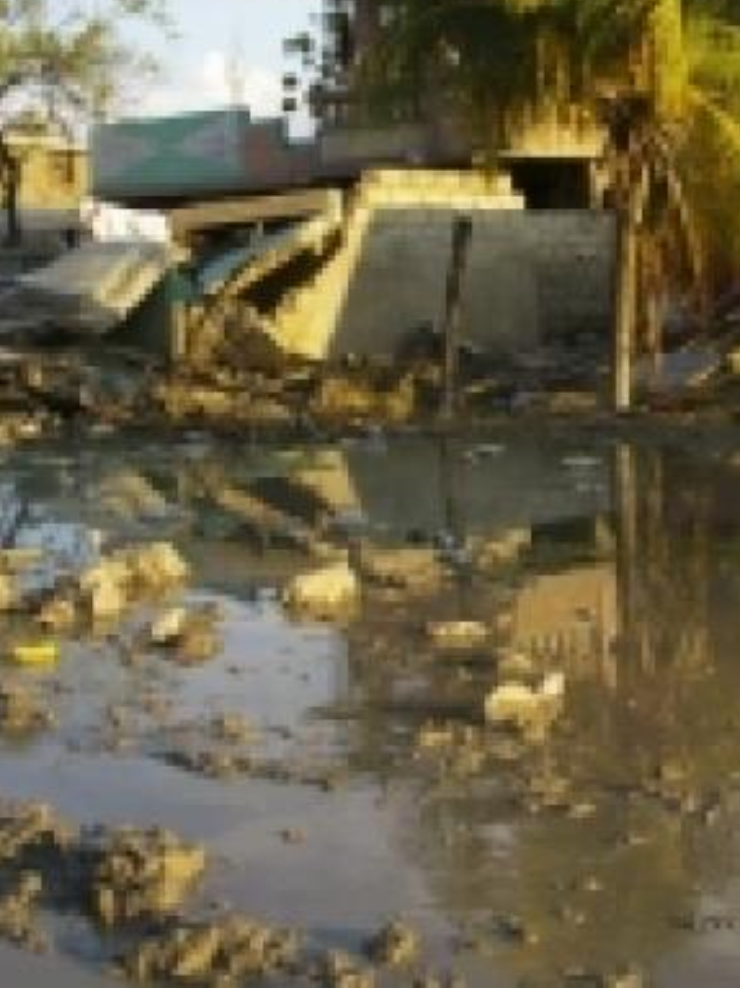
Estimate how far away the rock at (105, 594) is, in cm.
838.3
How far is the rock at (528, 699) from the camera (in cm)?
655.9
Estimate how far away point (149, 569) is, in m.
9.02
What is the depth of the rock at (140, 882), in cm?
490.6
